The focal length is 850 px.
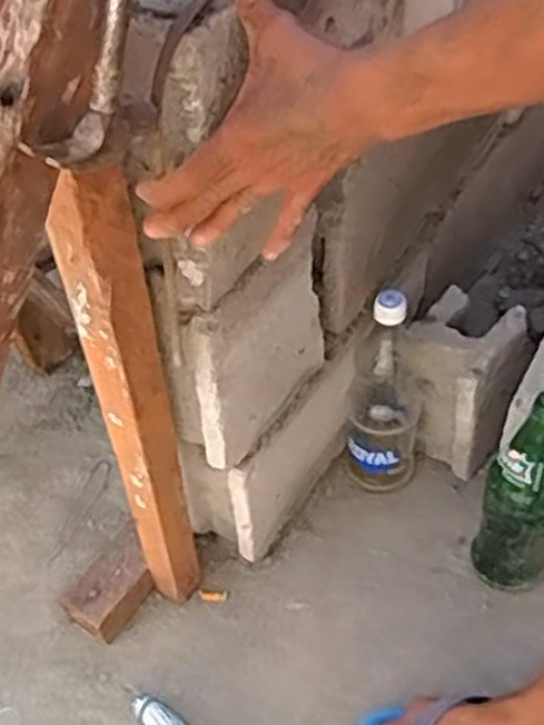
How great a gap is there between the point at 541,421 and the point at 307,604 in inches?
13.53

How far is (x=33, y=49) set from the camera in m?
0.407

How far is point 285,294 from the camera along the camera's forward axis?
2.450 ft

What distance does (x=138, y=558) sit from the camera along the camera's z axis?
3.117 feet

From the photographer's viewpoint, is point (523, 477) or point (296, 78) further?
point (523, 477)

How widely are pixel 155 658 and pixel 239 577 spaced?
0.449 feet

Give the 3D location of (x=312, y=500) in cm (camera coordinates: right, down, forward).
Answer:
(4.6, 17.4, 105.3)

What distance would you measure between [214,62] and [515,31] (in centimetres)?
20.4

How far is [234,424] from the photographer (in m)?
0.754

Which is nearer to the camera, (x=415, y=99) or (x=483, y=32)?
(x=483, y=32)

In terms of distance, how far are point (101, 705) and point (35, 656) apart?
102mm

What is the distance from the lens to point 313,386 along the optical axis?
0.877 m

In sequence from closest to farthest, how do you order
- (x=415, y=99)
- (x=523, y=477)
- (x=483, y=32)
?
(x=483, y=32) < (x=415, y=99) < (x=523, y=477)

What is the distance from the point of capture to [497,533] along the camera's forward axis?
2.933 ft

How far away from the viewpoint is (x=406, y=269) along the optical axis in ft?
3.308

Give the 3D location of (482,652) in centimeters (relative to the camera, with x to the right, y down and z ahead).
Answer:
(22.3, 31.4, 92.0)

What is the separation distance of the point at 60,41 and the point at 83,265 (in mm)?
193

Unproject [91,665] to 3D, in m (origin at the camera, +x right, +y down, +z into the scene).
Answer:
(-0.207, 0.348, 0.927)

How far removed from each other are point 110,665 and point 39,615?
11.2 cm

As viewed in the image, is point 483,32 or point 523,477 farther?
point 523,477

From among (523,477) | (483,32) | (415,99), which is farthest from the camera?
(523,477)

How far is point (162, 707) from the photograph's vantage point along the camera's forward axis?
858 millimetres

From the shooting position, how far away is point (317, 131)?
50.2 cm
